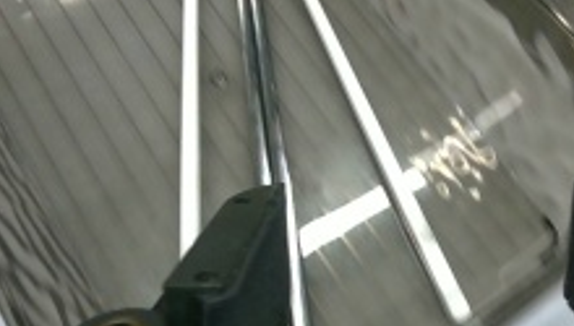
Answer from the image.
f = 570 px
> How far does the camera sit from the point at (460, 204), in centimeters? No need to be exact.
21 cm
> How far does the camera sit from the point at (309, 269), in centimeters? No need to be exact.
20 cm
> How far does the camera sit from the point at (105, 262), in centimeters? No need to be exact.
20 cm
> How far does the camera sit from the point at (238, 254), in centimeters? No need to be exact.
8 cm
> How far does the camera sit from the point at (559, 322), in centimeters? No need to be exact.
19 cm
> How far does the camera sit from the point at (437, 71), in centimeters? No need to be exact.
23 cm
